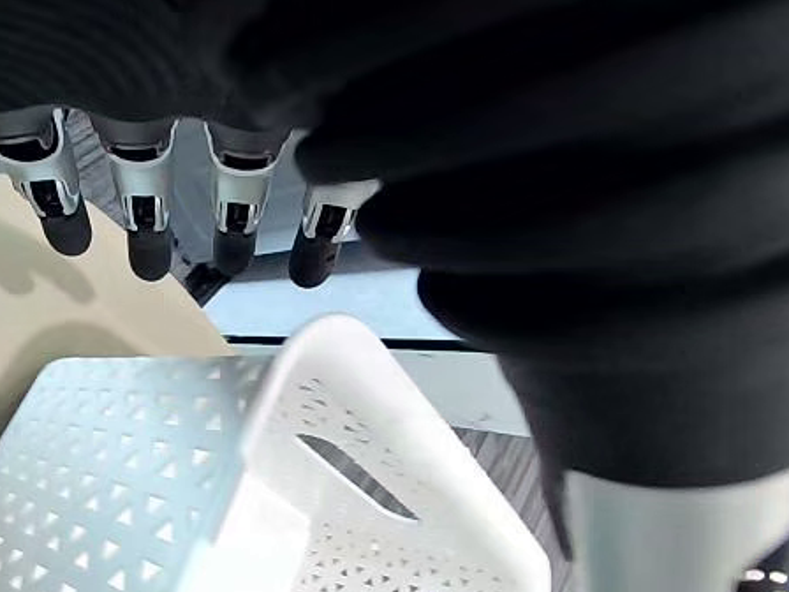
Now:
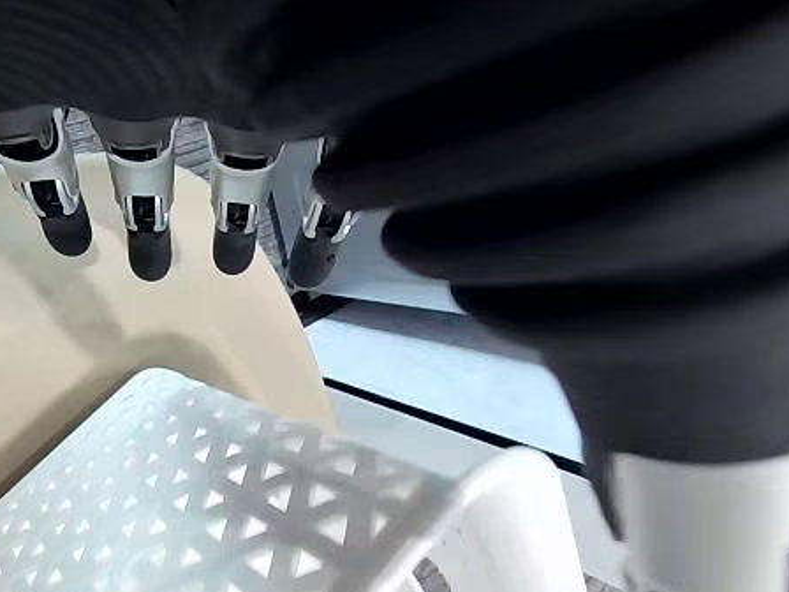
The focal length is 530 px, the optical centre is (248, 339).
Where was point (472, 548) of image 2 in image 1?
[365, 439]
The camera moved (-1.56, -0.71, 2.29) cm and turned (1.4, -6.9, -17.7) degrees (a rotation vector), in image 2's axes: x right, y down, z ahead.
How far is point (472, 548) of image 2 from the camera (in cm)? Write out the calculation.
Same point in image 1: (365, 439)
Lens distortion: small
Corrected for the turn = (365, 439) rotated by (-1.4, 6.9, 17.7) degrees = (394, 498)
Parallax in x = 394 - 472 = -78 px
Pixels from centre = 394 - 248 = 146 px
Depth = (focal length × move right - pixels from centre × move ahead) / parallax = (530 × (-1.56) - 146 × 2.29) / (-78) = (-826.8 - 334.34) / (-78) = -1161.14 / (-78) = 14.9 cm
